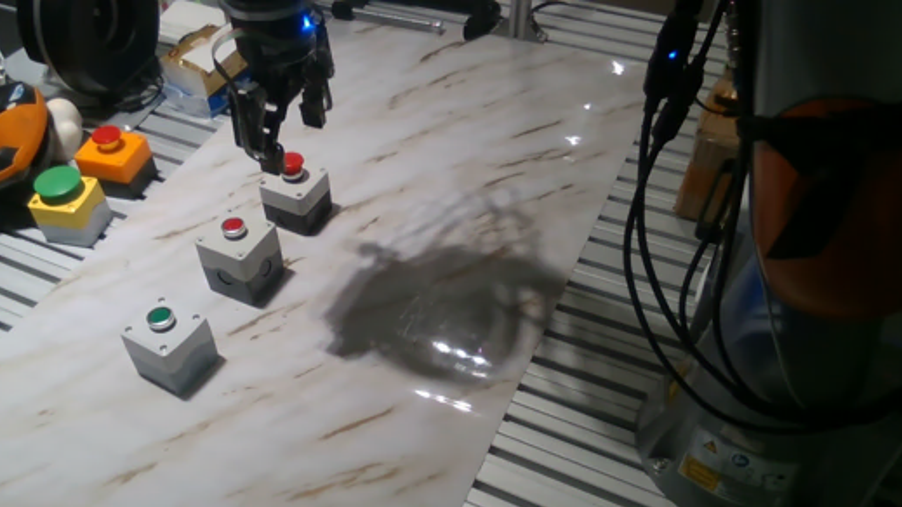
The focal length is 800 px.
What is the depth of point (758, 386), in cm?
66.6
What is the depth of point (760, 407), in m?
0.67
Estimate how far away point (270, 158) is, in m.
0.80
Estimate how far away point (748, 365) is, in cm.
67.1
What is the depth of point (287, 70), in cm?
77.2
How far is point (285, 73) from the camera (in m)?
0.77
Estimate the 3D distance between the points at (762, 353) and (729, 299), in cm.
5.6
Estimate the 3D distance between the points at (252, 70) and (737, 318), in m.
0.49
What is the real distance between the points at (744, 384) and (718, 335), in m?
0.05
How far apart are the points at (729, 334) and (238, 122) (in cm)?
48.2
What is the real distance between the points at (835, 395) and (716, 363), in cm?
9.3
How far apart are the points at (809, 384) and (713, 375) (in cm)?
7.4
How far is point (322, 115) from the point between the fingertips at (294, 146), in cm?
4.7
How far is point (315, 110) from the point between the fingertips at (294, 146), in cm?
4.7
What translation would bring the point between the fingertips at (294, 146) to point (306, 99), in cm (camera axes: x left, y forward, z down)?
-1.2, 0.4, -5.1
